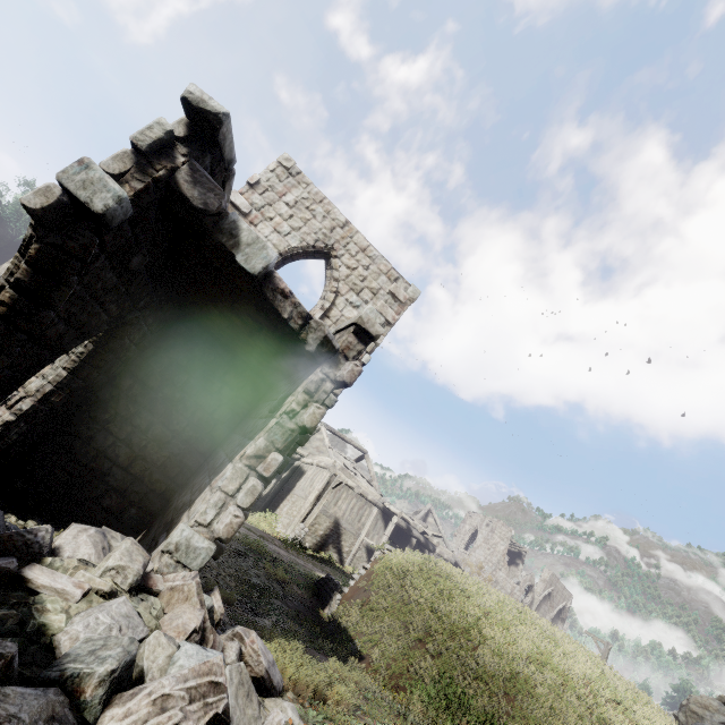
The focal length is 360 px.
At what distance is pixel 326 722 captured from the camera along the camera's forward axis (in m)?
4.21

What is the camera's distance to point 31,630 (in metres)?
2.34

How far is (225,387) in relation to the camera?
30.7ft

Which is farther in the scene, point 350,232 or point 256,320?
point 350,232

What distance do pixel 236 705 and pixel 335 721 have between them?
8.23 feet

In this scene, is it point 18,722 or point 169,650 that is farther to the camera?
point 169,650

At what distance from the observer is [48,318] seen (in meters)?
4.08

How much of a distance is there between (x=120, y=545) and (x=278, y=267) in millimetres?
8346

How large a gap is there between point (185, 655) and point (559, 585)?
50799 mm

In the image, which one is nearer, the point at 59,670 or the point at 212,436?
the point at 59,670

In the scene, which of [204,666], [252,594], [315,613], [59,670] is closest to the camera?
[59,670]

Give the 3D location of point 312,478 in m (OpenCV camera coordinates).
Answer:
(-3.53, 8.12, 25.36)

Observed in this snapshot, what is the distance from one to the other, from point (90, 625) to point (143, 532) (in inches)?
247

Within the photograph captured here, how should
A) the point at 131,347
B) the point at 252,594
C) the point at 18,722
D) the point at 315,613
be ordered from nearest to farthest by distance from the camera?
the point at 18,722, the point at 131,347, the point at 252,594, the point at 315,613

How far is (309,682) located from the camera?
4578 millimetres

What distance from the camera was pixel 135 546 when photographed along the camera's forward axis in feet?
12.0

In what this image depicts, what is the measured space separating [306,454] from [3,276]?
2631cm

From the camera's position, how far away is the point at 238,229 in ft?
14.8

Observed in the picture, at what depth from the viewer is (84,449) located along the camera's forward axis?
800cm

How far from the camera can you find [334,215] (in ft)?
37.2

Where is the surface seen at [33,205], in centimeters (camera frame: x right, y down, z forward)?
(-296, -141, 326)

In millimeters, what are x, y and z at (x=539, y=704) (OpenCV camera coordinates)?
(3269, 6297, 6684)

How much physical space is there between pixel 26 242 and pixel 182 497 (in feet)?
15.9
